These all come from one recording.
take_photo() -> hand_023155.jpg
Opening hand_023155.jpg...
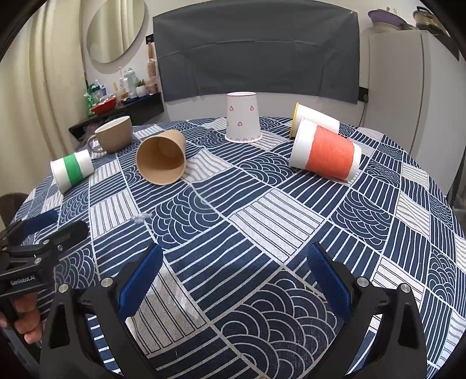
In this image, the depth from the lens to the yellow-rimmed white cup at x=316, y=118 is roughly 0.28 m.
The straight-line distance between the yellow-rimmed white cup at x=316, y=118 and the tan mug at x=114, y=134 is 0.43 m.
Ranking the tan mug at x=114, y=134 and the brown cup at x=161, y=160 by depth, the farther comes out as the tan mug.
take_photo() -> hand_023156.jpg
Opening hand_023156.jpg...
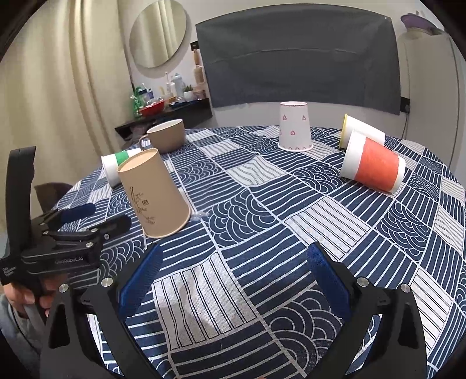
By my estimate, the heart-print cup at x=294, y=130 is 0.31 m from the camera.
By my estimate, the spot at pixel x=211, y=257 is 0.16 m from the camera.
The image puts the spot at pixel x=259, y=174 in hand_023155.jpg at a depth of 0.24 m.
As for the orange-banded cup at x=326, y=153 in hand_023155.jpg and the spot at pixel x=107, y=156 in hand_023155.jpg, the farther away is the spot at pixel x=107, y=156 in hand_023155.jpg.
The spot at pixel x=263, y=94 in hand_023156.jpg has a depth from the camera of 0.88 m.
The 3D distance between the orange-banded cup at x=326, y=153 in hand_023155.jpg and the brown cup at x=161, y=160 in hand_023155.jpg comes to 0.24 m.
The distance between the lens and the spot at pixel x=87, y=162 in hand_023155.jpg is 0.27 m.
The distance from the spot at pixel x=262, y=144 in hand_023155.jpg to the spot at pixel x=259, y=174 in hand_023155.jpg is 0.10 m.
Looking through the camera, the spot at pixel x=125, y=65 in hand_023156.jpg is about 0.95 m away.
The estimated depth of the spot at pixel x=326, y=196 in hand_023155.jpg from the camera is 0.20 m.
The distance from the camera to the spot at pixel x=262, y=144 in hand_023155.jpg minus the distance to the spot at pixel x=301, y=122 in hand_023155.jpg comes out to 0.11 m.
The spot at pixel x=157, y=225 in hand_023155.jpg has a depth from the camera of 0.18 m.
